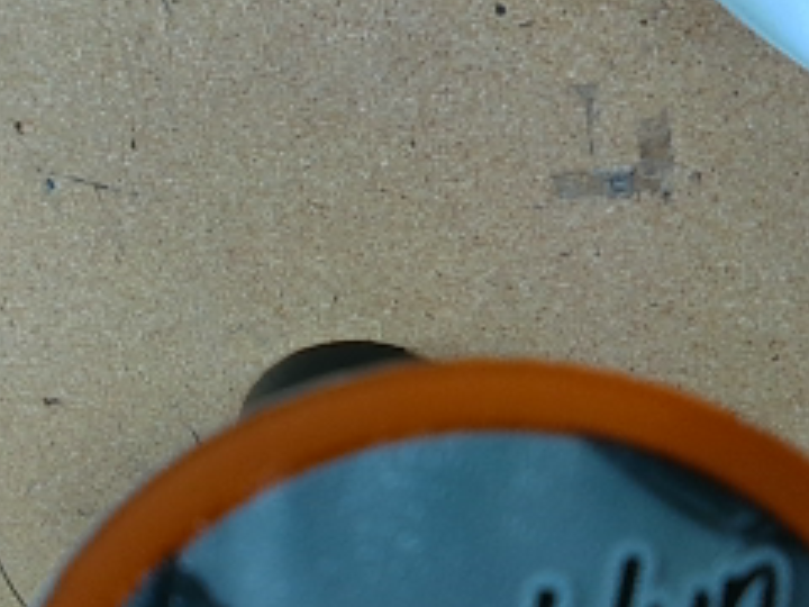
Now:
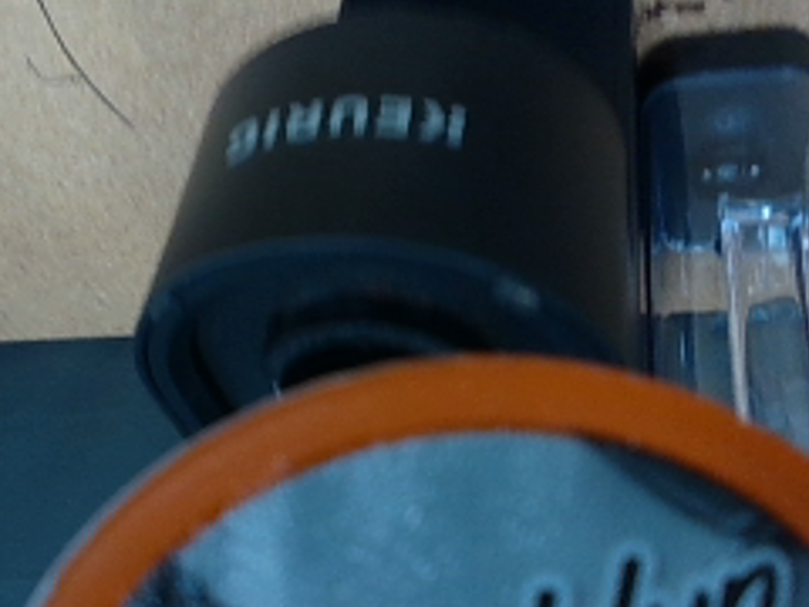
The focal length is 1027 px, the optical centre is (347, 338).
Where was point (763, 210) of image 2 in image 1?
out of view
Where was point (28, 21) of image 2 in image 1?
out of view
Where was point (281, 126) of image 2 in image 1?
out of view
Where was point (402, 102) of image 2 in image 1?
out of view
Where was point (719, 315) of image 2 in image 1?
out of view
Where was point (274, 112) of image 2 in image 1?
out of view
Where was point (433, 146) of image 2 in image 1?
out of view
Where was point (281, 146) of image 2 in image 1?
out of view
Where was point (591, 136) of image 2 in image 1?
out of view
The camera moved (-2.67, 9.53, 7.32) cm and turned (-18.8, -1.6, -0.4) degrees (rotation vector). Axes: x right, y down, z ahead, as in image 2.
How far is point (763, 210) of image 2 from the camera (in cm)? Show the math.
Same point in image 1: out of view, so can't triangulate
Depth by eye: about 35.3 cm
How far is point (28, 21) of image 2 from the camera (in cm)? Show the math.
Same point in image 1: out of view, so can't triangulate
Depth by eye: about 52.5 cm
